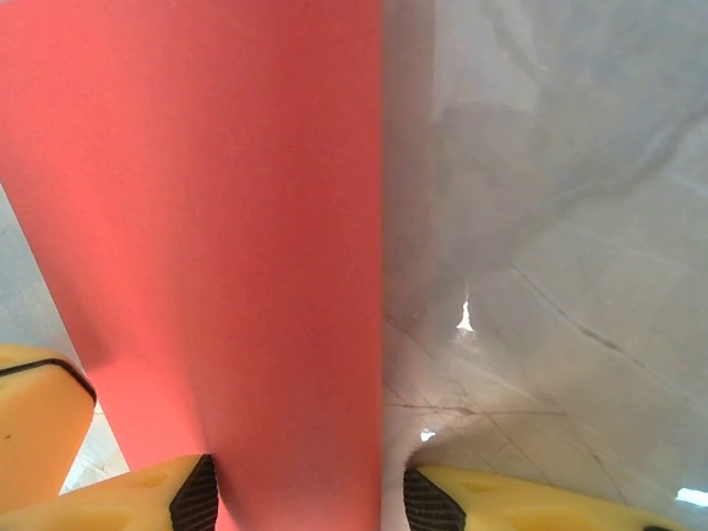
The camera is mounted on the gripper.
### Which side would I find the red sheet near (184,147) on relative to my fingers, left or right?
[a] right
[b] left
b

